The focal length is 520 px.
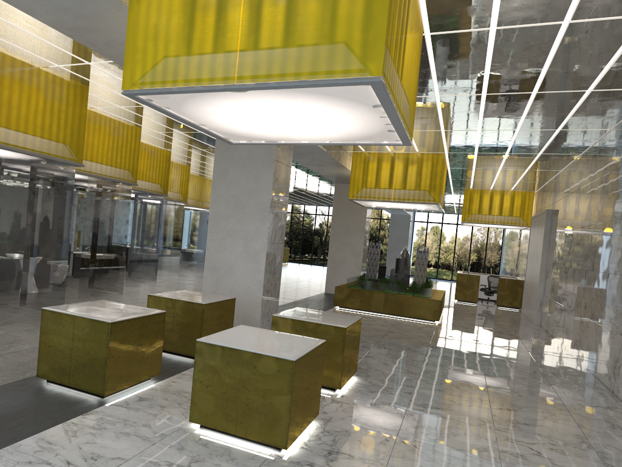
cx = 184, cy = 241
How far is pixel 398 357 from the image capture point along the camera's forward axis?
1200cm

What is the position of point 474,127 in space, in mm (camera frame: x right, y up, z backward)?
(7703, 3024, -13766)

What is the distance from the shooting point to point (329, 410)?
7837 millimetres

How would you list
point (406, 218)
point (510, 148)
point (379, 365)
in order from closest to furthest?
point (379, 365) → point (510, 148) → point (406, 218)

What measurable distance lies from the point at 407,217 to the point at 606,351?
115 ft

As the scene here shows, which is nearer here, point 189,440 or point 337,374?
point 189,440

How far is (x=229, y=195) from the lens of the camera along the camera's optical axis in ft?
42.5

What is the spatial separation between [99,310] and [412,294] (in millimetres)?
14463

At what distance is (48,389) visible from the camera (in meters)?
7.61

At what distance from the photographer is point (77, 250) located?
21736 mm

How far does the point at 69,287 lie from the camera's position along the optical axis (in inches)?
741

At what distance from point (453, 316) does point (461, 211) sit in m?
24.7

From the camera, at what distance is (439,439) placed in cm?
702

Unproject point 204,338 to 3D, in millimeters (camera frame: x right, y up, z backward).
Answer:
(244, -1243, -6653)

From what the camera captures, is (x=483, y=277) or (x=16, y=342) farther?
(x=483, y=277)

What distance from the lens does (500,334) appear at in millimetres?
16975

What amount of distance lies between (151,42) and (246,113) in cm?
157

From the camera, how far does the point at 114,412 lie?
22.7ft

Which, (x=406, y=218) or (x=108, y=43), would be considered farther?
(x=406, y=218)

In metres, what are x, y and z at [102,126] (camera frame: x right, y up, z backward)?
(-2.60, 3.61, -16.36)

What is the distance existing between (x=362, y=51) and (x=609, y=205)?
10937mm

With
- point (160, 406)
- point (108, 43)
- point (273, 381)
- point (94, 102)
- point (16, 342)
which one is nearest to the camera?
point (273, 381)

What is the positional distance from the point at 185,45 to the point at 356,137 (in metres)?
3.25
